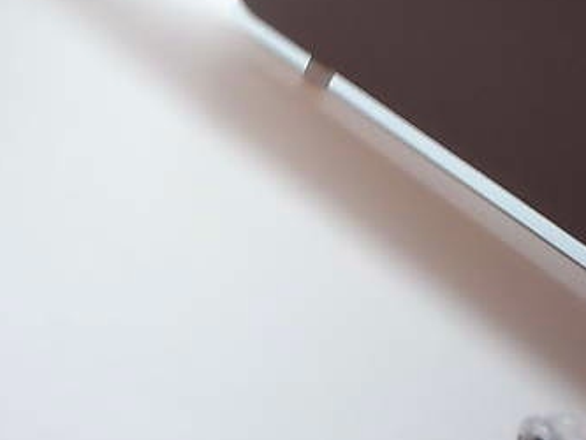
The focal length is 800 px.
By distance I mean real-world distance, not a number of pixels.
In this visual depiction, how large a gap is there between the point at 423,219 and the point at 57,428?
1.020 feet

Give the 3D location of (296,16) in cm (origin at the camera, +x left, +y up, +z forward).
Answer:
(-0.3, 16.3, 63.0)

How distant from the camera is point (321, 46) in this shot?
24.81 inches

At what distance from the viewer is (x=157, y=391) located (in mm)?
392

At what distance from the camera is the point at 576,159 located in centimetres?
56.3

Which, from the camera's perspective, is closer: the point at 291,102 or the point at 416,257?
the point at 416,257

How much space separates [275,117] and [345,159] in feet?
0.21

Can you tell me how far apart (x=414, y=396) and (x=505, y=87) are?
238 millimetres

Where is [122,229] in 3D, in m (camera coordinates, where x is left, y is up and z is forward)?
(0.098, -0.005, 0.462)

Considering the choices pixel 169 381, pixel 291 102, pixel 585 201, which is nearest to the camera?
pixel 169 381

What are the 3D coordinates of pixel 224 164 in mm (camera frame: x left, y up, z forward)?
(47, 38, 543)

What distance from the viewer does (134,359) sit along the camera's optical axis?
1.316ft

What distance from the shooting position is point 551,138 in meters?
0.57

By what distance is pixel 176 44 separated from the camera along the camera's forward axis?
0.64m

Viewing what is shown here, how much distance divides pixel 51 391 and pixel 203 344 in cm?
8.2

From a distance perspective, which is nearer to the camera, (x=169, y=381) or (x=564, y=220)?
(x=169, y=381)

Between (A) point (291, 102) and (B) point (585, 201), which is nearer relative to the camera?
(B) point (585, 201)

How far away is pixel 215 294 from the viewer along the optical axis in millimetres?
452

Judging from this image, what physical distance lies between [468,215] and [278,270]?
7.38 inches

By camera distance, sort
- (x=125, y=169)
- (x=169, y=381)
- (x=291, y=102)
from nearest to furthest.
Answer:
1. (x=169, y=381)
2. (x=125, y=169)
3. (x=291, y=102)

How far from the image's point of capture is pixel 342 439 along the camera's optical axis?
0.41m

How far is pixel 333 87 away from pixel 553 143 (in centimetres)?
19.5

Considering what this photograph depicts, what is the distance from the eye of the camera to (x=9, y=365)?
373mm
